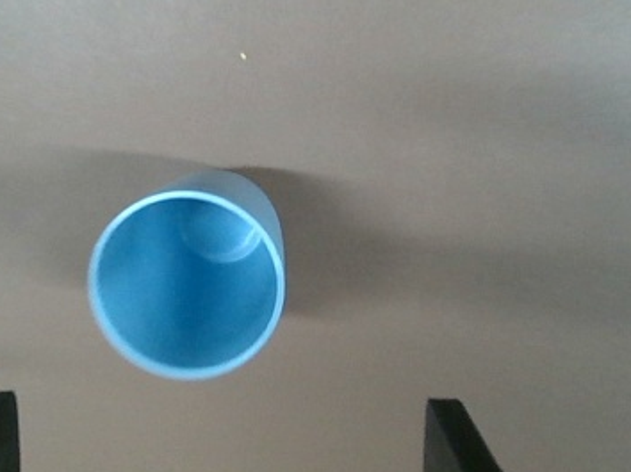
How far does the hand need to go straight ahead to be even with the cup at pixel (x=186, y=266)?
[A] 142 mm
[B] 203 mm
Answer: B
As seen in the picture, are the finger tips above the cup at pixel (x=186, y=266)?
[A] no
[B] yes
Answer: A
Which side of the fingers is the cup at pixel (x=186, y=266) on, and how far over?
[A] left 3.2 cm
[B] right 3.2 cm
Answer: A
